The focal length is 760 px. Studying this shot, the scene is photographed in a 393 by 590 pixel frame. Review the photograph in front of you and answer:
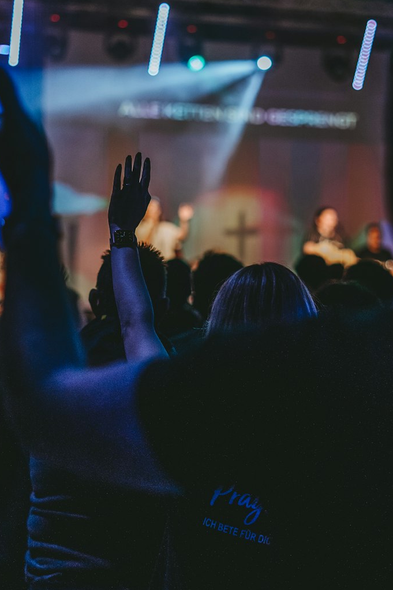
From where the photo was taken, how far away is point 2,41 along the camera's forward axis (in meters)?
11.4

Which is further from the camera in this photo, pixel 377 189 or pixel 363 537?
pixel 377 189

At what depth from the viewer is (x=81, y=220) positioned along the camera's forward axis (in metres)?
12.2

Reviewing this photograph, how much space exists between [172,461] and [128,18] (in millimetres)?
11225

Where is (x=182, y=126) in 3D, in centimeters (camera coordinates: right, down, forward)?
(-23, -279, 1249)

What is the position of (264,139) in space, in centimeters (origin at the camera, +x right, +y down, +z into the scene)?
(115, -262, 1271)

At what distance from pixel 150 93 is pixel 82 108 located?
1121 mm

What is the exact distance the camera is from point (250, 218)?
12.8 meters

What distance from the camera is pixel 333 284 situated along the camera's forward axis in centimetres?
313

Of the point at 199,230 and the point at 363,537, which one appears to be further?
the point at 199,230

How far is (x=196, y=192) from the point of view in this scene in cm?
1262

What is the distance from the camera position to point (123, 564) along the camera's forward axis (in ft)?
6.74

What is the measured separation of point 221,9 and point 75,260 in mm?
4439

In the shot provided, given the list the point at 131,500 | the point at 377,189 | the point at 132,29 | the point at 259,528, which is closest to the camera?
the point at 259,528

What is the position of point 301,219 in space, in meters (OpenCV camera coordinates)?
(1.80, -1.30, 12.92)

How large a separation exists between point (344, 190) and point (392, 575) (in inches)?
498

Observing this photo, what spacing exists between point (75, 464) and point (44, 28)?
11.6 meters

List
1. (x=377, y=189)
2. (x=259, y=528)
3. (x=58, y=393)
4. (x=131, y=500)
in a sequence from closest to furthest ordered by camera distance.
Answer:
(x=58, y=393) → (x=259, y=528) → (x=131, y=500) → (x=377, y=189)

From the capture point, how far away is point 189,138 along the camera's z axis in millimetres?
12511

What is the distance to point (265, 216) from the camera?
12830 millimetres

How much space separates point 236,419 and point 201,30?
11.2 metres

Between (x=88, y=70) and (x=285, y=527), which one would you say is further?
(x=88, y=70)

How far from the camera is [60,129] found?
1230 cm
